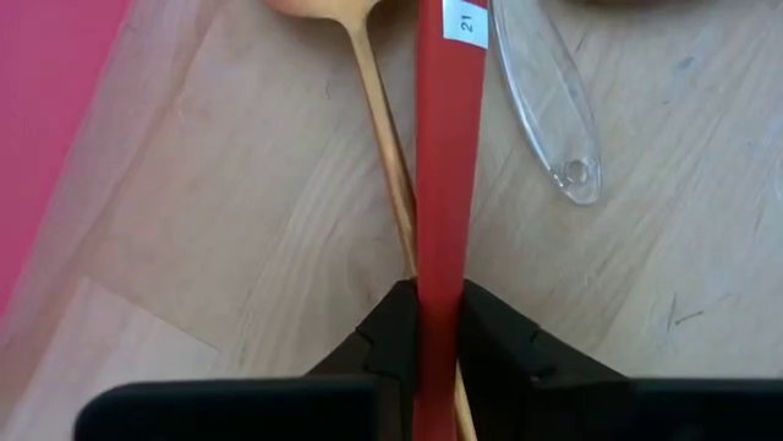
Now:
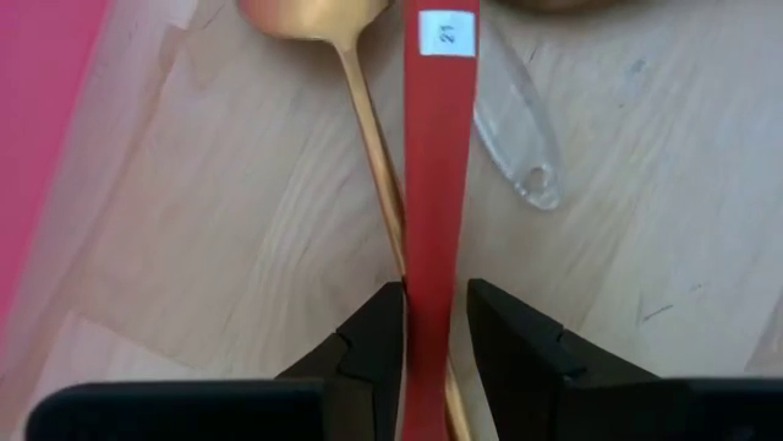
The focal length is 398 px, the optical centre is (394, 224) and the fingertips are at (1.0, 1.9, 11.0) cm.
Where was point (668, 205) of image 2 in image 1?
[709, 207]
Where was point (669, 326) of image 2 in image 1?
[699, 332]
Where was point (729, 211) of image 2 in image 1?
[774, 217]
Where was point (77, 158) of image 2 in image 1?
[102, 121]
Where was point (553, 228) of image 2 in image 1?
[589, 223]
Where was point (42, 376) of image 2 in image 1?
[53, 341]
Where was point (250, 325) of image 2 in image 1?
[269, 303]
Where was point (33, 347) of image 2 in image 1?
[45, 311]
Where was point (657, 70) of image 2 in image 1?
[705, 68]
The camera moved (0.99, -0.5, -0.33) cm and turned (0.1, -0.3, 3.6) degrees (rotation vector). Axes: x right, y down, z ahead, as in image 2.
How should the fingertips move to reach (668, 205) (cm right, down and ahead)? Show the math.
Match in image 1: (709, 207)
Lens distortion: small
Without the rotation = (709, 207) rotated by (-0.1, 0.3, -3.6) degrees = (711, 188)
Disparity in x = 711 − 668 = 43 px
Pixels from centre = 711 − 394 = 317 px
Depth = (focal length × move right − pixels from centre × move ahead) / disparity = (398 × 0.99 − 317 × (-0.33)) / 43 = (394.02 − (-104.61)) / 43 = 498.63 / 43 = 11.6 cm
Right of the camera = (x − centre x) × depth / focal length = (668 − 394) × 11.6 / 398 = 8.0 cm
Down from the camera = (y − centre y) × depth / focal length = (205 − 224) × 11.6 / 398 = -0.6 cm
From the fingertips = (right, down, depth) − fingertips = (8.0, -0.6, 11.6) − (1.0, 1.9, 11.0) = (7.0, -2.5, 0.6) cm
Between the fingers? no
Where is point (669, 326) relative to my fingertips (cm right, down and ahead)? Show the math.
Match in image 1: (699, 332)
Lens distortion: small
Without the rotation = (699, 332) rotated by (-0.1, 0.3, -3.6) degrees = (709, 314)
Disparity in x = 709 − 669 = 40 px
Pixels from centre = 709 − 394 = 315 px
Depth = (focal length × move right − pixels from centre × move ahead) / disparity = (398 × 0.99 − 315 × (-0.33)) / 40 = (394.02 − (-103.95)) / 40 = 497.97 / 40 = 12.4 cm
Right of the camera = (x − centre x) × depth / focal length = (669 − 394) × 12.4 / 398 = 8.6 cm
Down from the camera = (y − centre y) × depth / focal length = (326 − 224) × 12.4 / 398 = 3.2 cm
From the fingertips = (right, down, depth) − fingertips = (8.6, 3.2, 12.4) − (1.0, 1.9, 11.0) = (7.6, 1.3, 1.4) cm
Between the fingers? no
